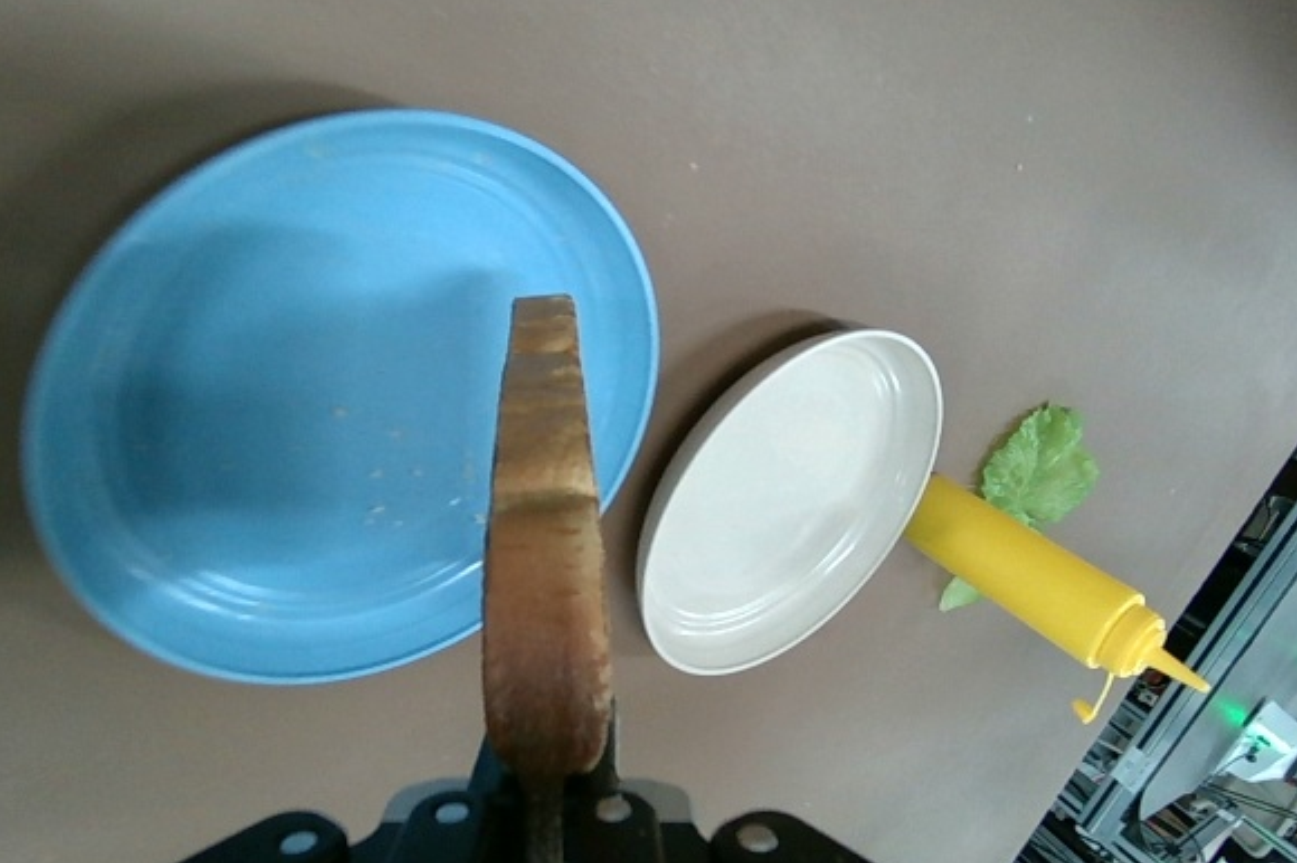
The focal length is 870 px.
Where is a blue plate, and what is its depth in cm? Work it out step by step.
Pixel: (267, 410)
Endpoints: (94, 618), (575, 170)
Apparent span = √((575 - 94)² + (618 - 170)²) = 657 px
Physical span ≈ 19.3 cm
Distance = focal length · physical span / apparent span = 870 · 19.3 / 657 = 25.6 cm
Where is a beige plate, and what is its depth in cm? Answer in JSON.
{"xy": [790, 504], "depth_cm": 46.7}
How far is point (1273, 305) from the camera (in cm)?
78.2
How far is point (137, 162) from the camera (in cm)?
22.3
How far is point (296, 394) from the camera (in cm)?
26.8
